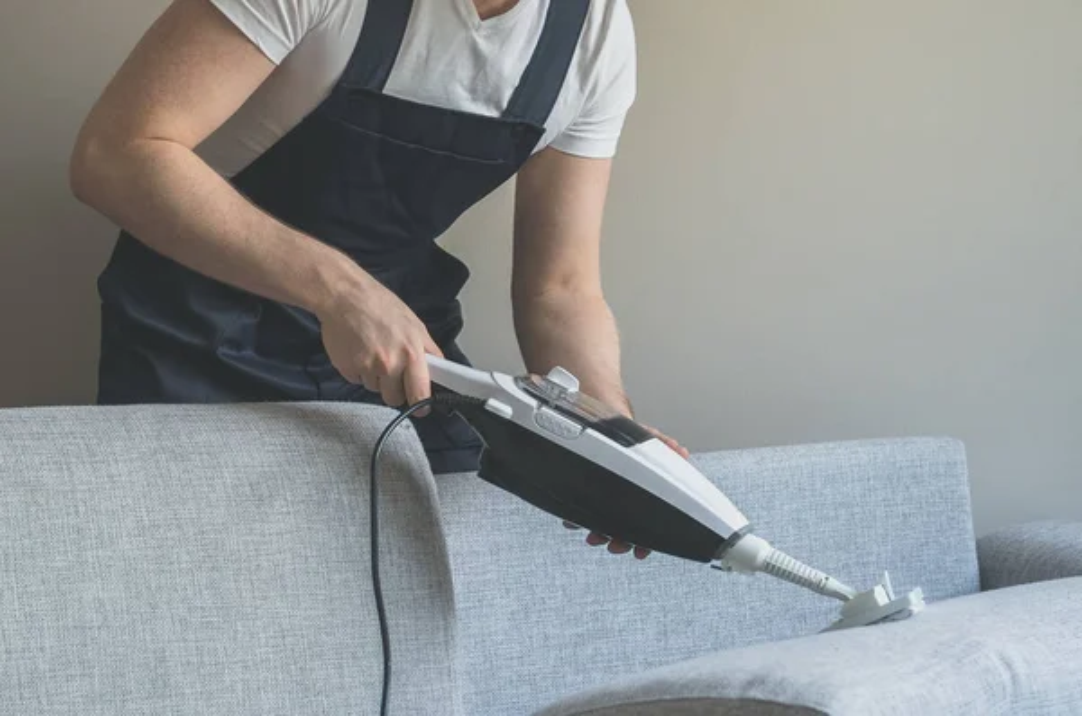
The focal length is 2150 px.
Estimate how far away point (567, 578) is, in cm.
202.3
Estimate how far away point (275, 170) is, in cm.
201.2
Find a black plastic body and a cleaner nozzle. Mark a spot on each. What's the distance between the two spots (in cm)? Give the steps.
Black plastic body: pixel (585, 489), depth ≈ 178.6 cm
Cleaner nozzle: pixel (823, 585), depth ≈ 178.8 cm
Difference across the image ≈ 21.4 cm
Depth difference = 178.8 - 178.6 = 0.2 cm
Straight-line distance = sqrt(difference across the image^2 + depth difference^2) = sqrt(21.4^2 + 0.2^2) = 21.4 cm
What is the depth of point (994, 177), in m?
2.417
